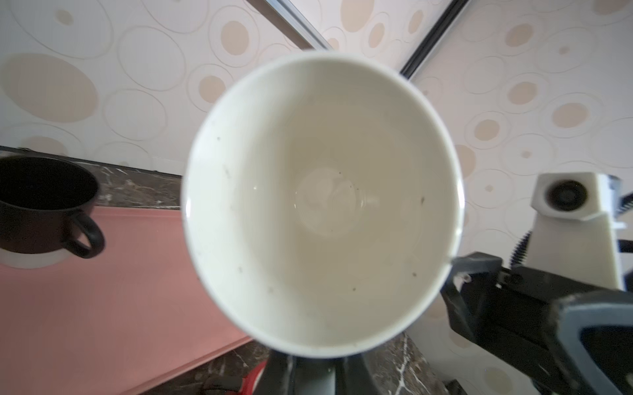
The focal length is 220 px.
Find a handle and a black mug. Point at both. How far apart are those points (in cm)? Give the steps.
Handle: at (80, 218), depth ≈ 24.7 cm
Black mug: at (53, 221), depth ≈ 23.4 cm
Gap in the image plane ≈ 1.4 cm
Depth gap = 24.7 − 23.4 = 1.3 cm
Straight-line distance = √(gap in the image plane² + depth gap²) = √(1.4² + 1.3²) = 1.9 cm
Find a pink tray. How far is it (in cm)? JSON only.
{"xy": [113, 321], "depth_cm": 27.4}
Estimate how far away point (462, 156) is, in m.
0.667
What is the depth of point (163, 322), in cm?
30.5
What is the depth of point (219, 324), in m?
0.347
